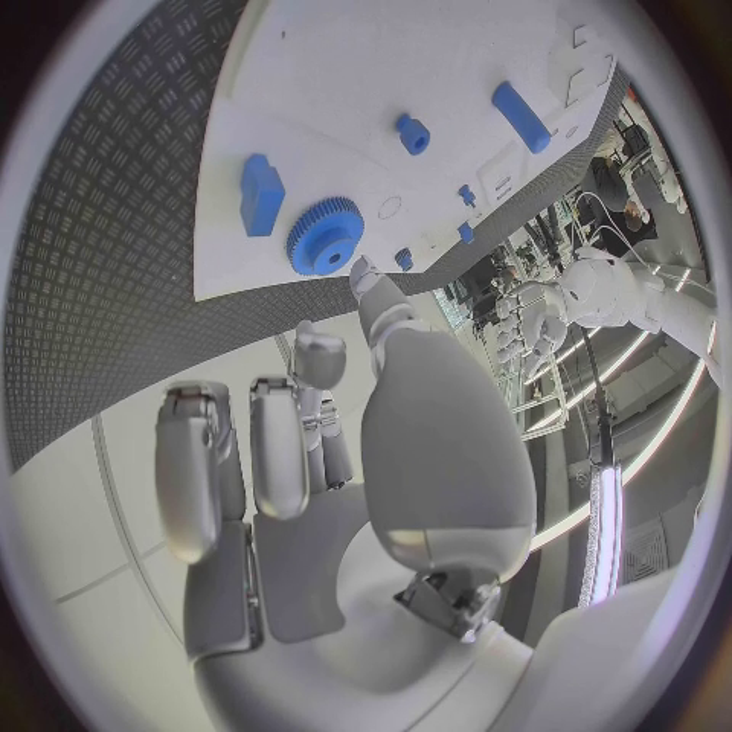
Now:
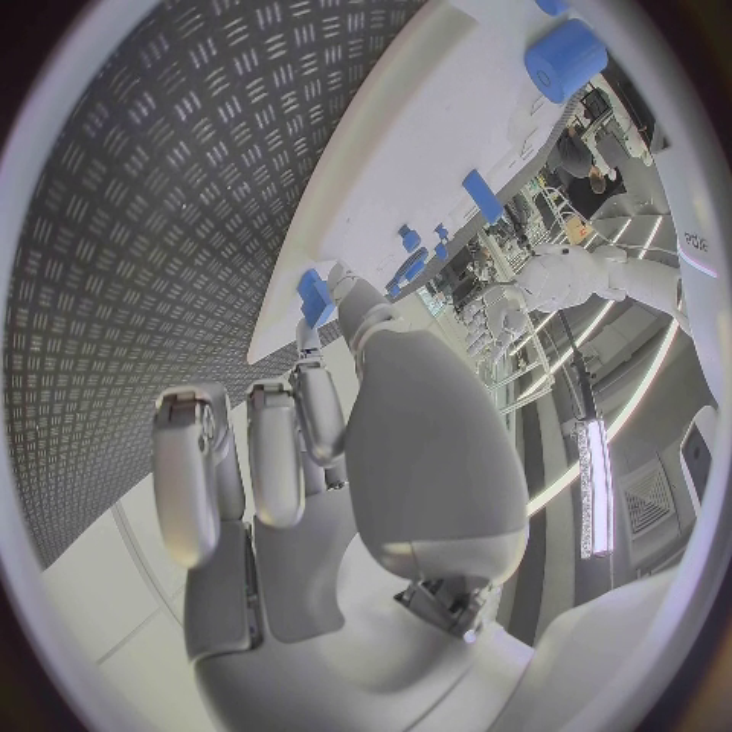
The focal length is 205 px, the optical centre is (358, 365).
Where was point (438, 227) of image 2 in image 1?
[463, 189]
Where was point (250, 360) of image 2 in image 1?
[204, 291]
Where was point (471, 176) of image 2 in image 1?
[505, 89]
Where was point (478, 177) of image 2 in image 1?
[513, 92]
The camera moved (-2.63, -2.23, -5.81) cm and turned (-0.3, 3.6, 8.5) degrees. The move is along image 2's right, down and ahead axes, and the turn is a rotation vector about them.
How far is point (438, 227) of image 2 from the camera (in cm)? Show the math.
Match in image 1: (463, 189)
Lens distortion: too large to triangulate
Depth ≈ 23.9 cm
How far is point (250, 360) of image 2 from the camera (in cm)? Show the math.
Match in image 1: (204, 291)
Lens distortion: too large to triangulate
Depth ≈ 17.0 cm
